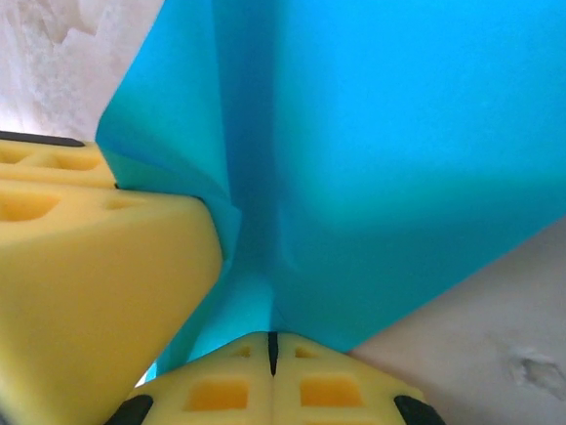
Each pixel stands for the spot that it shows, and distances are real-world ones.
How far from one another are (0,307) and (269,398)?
4.1cm

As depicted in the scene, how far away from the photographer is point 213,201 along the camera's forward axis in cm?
7.0

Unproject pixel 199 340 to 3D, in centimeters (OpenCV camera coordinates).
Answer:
(-2.1, 3.2, 9.7)

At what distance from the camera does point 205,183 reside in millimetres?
68

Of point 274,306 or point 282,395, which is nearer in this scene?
point 282,395

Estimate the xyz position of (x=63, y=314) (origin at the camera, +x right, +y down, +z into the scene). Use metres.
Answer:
(-0.028, 0.013, 0.048)

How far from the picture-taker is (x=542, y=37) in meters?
0.046

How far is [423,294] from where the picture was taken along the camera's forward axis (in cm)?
6.6

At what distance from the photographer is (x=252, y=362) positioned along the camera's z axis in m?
0.075

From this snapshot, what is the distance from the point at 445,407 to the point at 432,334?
0.047ft

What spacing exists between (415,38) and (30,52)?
0.161 m

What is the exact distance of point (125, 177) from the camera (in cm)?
6.5

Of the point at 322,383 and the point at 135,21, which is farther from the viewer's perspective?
the point at 135,21

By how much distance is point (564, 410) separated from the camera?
5.6cm

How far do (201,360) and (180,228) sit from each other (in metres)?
0.031

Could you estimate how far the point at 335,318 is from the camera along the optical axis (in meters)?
0.079

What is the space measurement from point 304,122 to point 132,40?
64 millimetres

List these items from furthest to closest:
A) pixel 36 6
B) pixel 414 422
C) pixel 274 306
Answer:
pixel 36 6 > pixel 274 306 > pixel 414 422

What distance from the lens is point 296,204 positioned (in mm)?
77

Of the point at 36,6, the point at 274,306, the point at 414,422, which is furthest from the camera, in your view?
the point at 36,6

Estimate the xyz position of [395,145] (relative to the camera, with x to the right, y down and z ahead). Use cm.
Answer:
(1.8, -1.1, 6.1)

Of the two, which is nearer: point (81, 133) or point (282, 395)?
point (282, 395)

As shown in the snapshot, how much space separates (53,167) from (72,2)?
0.257 ft
